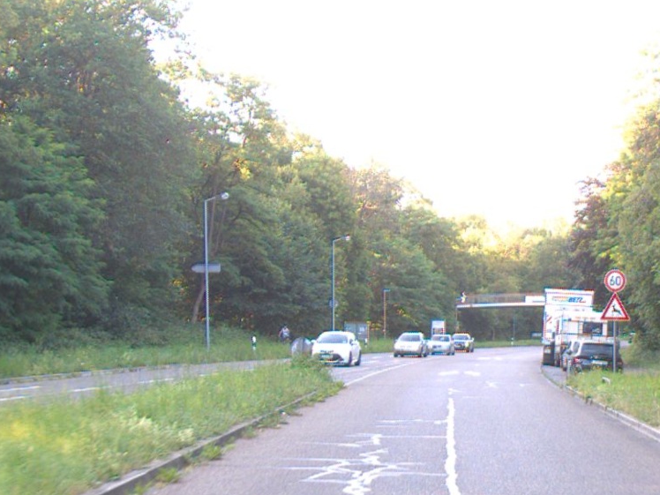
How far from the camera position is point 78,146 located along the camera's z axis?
222 feet

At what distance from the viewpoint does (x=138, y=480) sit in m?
13.8

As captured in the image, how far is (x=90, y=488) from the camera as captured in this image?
1246 centimetres

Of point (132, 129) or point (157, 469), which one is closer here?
point (157, 469)

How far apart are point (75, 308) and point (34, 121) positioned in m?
8.41

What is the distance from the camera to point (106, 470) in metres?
13.6

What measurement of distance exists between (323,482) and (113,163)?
54.3 m

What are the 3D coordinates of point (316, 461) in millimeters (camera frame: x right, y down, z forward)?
(-163, 2452, 17116)

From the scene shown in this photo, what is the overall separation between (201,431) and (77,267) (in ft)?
147

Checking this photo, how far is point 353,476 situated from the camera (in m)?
15.4

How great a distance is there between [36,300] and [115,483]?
49.0 metres

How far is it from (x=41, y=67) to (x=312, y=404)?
140ft

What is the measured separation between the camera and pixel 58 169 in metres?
62.3

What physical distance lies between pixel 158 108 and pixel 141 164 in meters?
3.38

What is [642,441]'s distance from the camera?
20440 mm

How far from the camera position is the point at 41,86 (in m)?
67.5

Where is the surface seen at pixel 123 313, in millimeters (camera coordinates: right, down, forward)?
(-10072, 3142, 71602)

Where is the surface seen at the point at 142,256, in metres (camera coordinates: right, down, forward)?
(-8.98, 0.43, 70.49)

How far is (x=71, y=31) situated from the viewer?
224 ft
